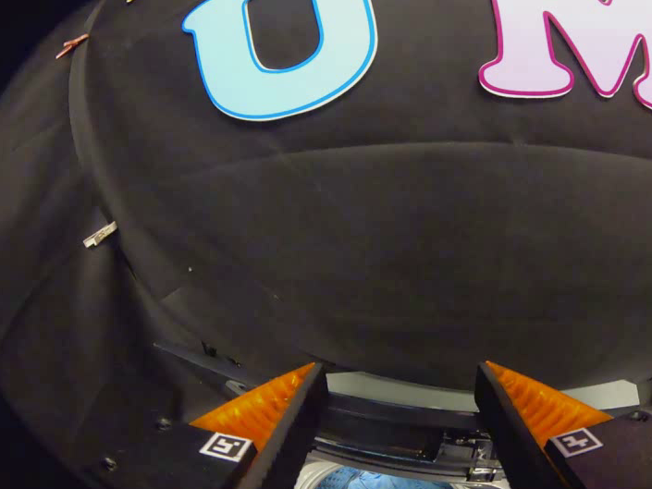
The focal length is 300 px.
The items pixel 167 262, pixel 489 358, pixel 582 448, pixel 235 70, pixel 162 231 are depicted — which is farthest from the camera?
pixel 167 262

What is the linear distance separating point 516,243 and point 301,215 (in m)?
0.335

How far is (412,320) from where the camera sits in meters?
0.545

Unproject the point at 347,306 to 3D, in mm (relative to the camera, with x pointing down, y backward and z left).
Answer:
(140, -587, -39)

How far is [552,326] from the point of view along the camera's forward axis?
1.397 ft

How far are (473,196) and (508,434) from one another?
0.349 metres

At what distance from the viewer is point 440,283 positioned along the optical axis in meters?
0.466

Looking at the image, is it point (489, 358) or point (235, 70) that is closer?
point (235, 70)

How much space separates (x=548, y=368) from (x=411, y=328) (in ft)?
1.184

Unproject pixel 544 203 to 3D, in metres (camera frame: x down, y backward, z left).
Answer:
(-0.066, -0.319, -0.281)

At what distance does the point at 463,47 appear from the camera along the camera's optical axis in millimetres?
253

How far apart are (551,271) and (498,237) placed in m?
0.117

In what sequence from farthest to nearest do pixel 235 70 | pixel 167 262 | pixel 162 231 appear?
pixel 167 262 > pixel 162 231 > pixel 235 70

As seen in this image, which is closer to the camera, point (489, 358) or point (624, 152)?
point (624, 152)

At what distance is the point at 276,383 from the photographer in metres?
0.130

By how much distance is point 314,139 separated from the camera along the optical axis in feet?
1.324

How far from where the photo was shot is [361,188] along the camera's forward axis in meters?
0.421

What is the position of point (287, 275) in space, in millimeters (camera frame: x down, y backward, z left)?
(68, -595, 78)

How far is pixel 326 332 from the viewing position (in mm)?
669

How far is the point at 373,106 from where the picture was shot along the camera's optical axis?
0.345m

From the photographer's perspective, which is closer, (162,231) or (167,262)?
(162,231)

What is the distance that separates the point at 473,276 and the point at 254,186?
0.395m

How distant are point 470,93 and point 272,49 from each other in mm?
279
